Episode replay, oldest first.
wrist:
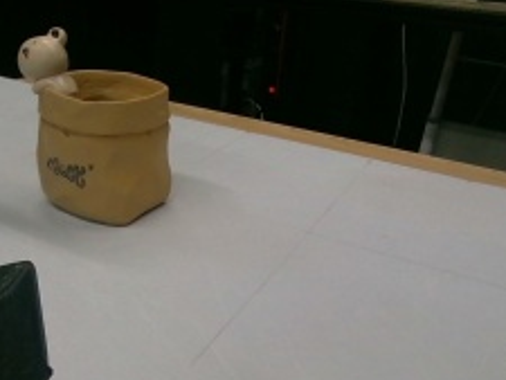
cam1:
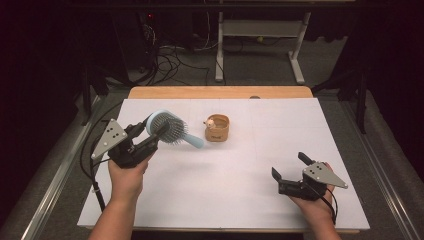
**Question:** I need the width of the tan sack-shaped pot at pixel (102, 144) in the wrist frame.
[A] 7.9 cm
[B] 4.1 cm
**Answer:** [A] 7.9 cm

